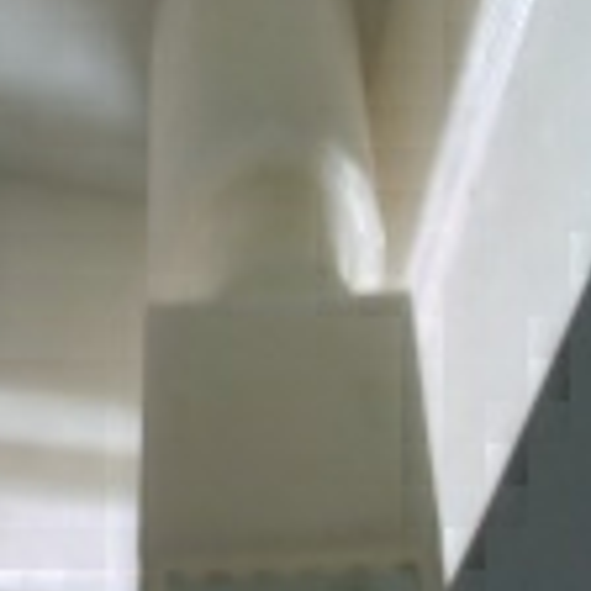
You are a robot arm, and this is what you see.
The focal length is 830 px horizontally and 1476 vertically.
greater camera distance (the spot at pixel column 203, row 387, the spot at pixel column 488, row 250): The spot at pixel column 488, row 250
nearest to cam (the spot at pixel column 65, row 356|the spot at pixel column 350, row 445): The spot at pixel column 350, row 445
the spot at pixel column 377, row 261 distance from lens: 113 mm
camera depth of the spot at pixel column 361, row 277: 106 mm
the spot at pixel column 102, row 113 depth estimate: 134 mm
